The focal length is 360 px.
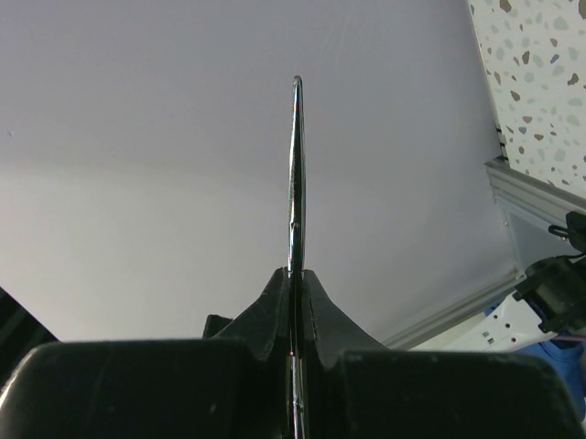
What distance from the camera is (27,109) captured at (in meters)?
0.520

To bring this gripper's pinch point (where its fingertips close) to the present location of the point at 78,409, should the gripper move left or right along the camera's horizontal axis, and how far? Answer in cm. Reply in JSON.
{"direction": "left", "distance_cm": 1.7}

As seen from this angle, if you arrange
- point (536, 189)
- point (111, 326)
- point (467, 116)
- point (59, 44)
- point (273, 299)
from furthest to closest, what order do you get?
point (111, 326) > point (467, 116) > point (536, 189) > point (59, 44) > point (273, 299)

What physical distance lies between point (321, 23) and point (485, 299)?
26.57 inches

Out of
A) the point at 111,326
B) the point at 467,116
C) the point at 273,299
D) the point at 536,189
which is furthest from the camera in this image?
the point at 111,326

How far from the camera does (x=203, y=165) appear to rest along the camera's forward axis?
603 millimetres

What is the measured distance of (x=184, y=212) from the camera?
63.4 cm

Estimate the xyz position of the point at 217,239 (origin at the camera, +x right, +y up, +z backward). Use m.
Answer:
(-0.153, -0.026, -0.667)

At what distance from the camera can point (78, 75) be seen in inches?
20.23

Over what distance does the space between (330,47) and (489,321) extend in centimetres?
46.2

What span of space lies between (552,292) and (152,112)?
610mm

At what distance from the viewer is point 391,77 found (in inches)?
23.23

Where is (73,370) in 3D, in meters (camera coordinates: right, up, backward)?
(-0.020, -0.013, -0.032)

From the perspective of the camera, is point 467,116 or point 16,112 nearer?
point 16,112

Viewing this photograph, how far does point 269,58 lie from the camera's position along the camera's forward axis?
1.798 feet

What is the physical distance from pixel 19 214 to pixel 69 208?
78 mm

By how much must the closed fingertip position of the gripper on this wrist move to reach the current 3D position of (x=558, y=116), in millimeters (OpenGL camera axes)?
(340, 160, -316)

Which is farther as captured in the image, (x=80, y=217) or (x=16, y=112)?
(x=80, y=217)

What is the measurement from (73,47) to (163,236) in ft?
1.038

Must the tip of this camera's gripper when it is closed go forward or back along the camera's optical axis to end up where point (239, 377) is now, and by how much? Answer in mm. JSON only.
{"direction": "back", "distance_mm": 112}

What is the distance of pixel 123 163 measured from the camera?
0.578 m

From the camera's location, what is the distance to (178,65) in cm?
53.1

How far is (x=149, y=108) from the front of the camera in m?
0.550

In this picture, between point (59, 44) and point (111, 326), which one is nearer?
point (59, 44)

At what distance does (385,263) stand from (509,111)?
36.1 cm

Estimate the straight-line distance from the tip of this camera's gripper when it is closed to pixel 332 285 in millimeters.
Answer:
624

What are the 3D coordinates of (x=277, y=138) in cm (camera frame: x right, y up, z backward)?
(-3.8, 14.5, -60.5)
